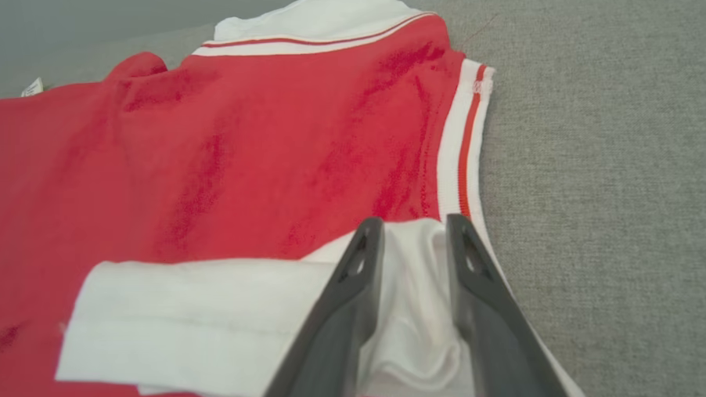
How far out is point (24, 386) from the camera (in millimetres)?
171

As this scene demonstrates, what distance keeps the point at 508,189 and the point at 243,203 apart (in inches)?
4.60

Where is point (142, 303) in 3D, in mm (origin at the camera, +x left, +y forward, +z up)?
(71, 139, -36)

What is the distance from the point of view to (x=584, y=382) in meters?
0.11

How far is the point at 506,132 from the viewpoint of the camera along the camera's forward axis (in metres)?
0.17

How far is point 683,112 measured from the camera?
0.15m

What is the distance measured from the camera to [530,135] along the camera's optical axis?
16.2cm

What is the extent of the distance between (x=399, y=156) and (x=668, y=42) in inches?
5.74

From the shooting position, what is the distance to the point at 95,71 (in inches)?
12.88

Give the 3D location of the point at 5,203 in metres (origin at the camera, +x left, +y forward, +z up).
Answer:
(0.207, 0.247, -0.003)

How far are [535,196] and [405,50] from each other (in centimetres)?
10.1

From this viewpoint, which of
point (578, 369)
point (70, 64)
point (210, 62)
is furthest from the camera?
point (70, 64)

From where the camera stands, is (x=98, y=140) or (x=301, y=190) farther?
(x=98, y=140)

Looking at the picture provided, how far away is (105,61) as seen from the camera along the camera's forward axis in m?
0.34

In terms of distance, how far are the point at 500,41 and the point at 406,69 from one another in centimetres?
5.8

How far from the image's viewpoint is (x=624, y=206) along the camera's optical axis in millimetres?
134

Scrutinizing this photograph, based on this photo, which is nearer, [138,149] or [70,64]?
[138,149]

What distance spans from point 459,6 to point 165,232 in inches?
8.19

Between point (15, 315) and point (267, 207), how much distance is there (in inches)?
5.17

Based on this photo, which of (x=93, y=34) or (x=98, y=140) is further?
(x=93, y=34)

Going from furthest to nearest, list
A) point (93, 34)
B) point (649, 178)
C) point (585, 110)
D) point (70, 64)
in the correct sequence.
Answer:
1. point (93, 34)
2. point (70, 64)
3. point (585, 110)
4. point (649, 178)

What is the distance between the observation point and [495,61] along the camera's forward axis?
0.19 meters

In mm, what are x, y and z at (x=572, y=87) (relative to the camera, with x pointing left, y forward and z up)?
(-103, 170, 52)
